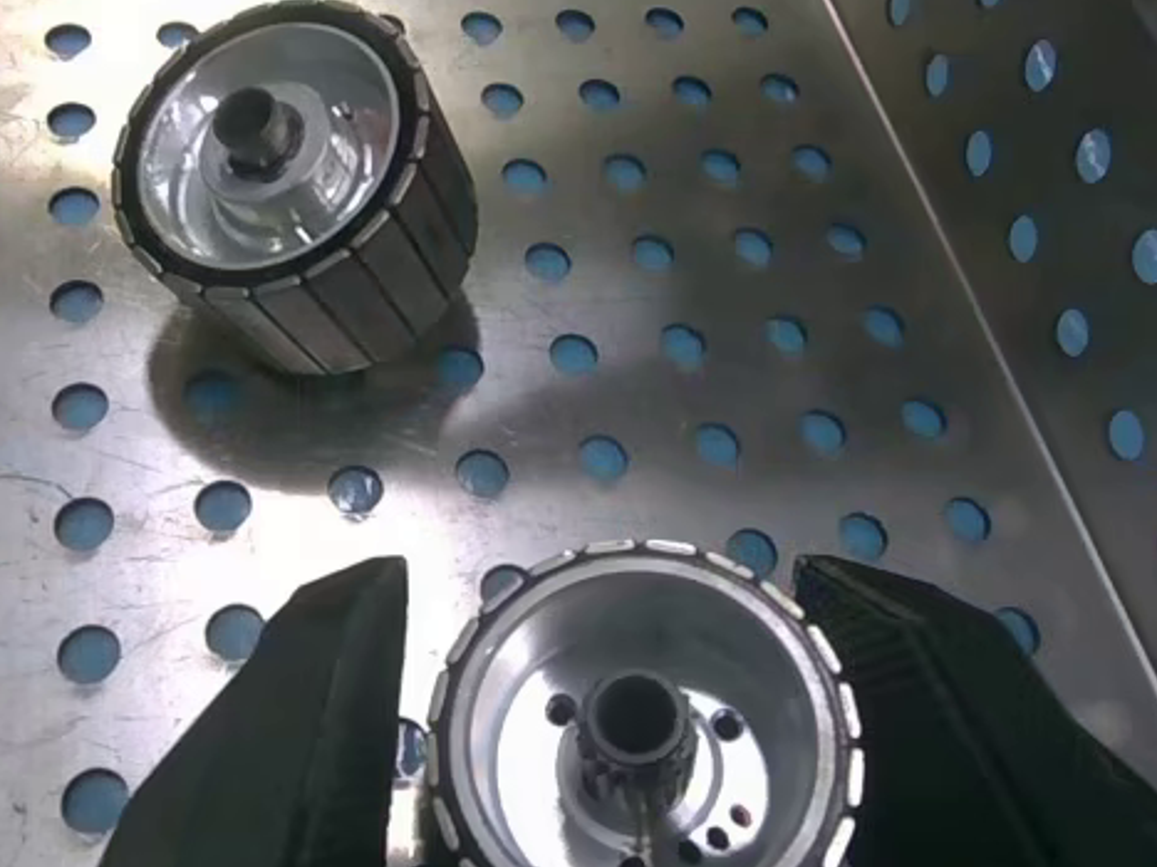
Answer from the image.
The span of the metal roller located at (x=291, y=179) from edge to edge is five centimetres.
